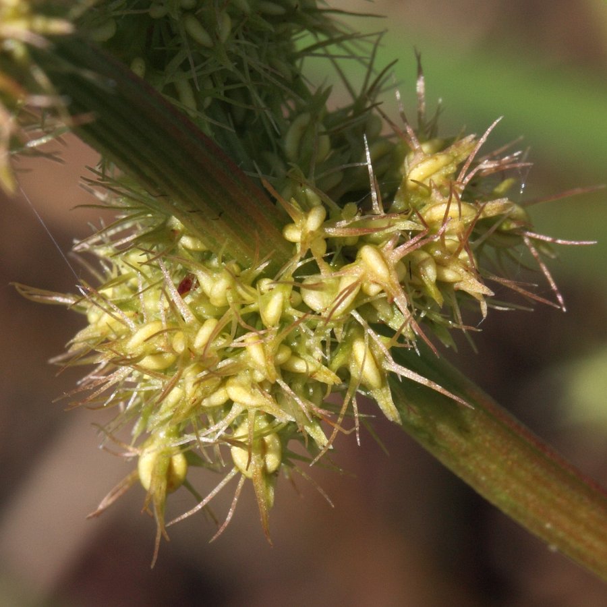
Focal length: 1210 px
What's the physical length of the flower cluster at 282,324 in centimeters?
Answer: 1.4 centimetres
Compute the norm of the vector from the flower cluster at 282,324 to the green stem at 164,153. Answer in centimeters.
Answer: 0.7 centimetres
